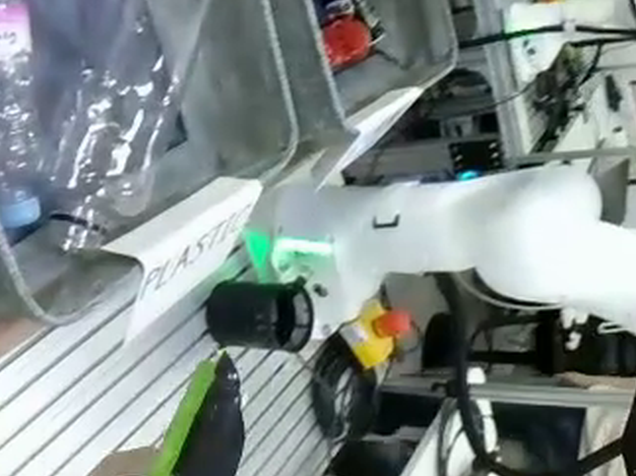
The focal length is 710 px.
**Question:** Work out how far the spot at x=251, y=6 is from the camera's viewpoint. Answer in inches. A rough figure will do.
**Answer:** The camera is 23 in from the spot at x=251, y=6.

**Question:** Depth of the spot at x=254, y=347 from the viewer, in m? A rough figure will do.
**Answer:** About 0.66 m from the camera.

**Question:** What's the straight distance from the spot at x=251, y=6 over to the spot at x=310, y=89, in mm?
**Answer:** Somewhere around 98 mm.

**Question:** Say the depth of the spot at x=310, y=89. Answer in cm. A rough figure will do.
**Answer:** The camera is 63 cm from the spot at x=310, y=89.

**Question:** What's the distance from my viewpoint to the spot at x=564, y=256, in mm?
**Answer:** 641 mm, roughly.

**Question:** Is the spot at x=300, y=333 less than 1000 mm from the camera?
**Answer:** Yes.

